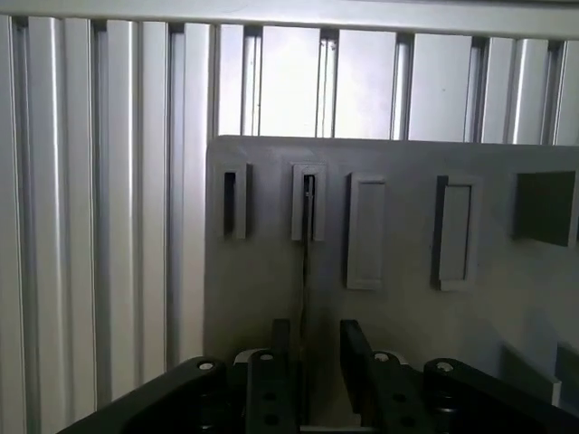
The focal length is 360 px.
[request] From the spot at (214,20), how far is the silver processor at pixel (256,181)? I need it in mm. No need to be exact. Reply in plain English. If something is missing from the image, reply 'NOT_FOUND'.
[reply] NOT_FOUND
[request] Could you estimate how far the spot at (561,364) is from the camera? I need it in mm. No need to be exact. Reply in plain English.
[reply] It's 191mm away.
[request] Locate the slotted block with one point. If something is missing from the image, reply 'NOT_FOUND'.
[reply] (308,204)
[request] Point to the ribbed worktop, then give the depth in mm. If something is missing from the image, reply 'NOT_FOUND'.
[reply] (90,181), 191mm
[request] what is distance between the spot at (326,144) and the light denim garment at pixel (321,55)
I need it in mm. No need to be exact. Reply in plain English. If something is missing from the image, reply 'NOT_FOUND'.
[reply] NOT_FOUND
